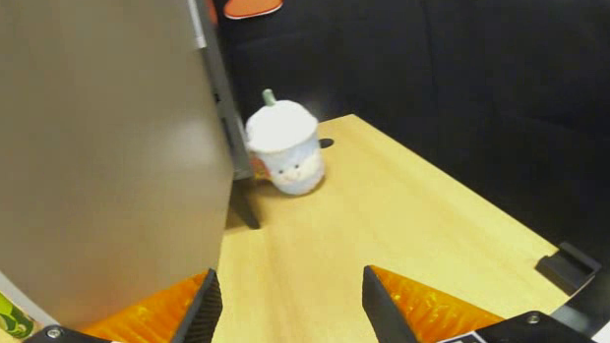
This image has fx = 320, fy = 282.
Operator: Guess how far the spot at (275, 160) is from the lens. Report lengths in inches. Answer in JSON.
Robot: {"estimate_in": 19.6}
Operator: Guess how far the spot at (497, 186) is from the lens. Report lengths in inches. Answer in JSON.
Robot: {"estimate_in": 30.8}
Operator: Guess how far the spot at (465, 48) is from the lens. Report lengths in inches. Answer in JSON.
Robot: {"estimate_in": 29.1}
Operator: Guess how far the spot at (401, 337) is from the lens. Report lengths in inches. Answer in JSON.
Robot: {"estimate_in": 3.6}
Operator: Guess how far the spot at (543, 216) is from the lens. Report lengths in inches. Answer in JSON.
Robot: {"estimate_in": 25.3}
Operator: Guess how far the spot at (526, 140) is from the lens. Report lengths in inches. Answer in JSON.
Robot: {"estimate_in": 25.6}
